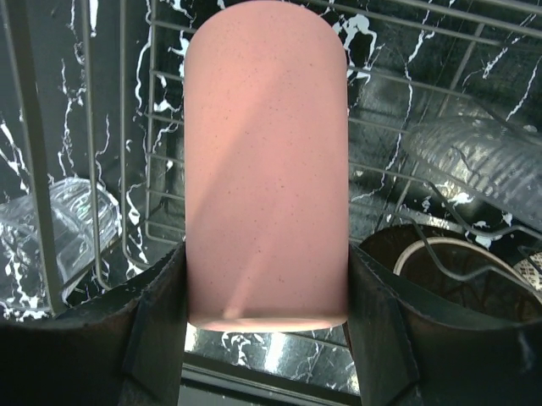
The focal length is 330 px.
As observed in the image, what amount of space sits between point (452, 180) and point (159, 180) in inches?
8.97

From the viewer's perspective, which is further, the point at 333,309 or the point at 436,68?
the point at 436,68

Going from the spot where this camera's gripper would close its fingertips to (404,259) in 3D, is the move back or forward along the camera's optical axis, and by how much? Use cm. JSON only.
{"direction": "forward", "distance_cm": 6.9}

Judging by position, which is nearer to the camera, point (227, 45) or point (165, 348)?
point (165, 348)

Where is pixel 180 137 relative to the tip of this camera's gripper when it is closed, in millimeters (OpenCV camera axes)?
(-73, -75, 117)

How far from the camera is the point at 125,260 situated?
0.34 meters

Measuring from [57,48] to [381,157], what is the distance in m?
0.26

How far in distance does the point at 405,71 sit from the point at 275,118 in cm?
15.2

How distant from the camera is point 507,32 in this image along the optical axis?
206 mm

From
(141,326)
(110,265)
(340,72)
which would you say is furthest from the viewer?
(110,265)

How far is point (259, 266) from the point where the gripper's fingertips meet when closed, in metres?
0.04

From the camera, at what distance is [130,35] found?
235mm

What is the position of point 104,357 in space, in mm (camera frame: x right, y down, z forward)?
(-32, 29, 62)

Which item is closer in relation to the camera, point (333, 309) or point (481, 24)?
point (333, 309)

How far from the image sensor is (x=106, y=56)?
0.799 ft

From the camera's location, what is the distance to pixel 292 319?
10.9 centimetres

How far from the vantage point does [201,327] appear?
0.385 feet

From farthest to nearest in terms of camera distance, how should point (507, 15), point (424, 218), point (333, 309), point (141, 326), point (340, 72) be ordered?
point (424, 218) > point (507, 15) > point (340, 72) > point (333, 309) > point (141, 326)

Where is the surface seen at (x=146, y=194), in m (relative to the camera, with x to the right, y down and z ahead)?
(-0.115, -0.010, 0.295)

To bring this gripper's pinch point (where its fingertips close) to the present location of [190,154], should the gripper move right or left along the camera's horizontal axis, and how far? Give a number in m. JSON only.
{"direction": "left", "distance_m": 0.031}

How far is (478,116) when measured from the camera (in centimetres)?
23.0

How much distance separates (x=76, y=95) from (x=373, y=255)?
259 mm

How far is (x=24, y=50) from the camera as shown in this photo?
137 millimetres

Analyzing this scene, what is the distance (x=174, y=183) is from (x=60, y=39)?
0.13m

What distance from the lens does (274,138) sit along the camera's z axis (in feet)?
0.37

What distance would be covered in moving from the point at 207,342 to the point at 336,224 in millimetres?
314

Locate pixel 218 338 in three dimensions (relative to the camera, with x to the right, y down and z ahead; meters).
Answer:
(-0.063, 0.149, 0.372)
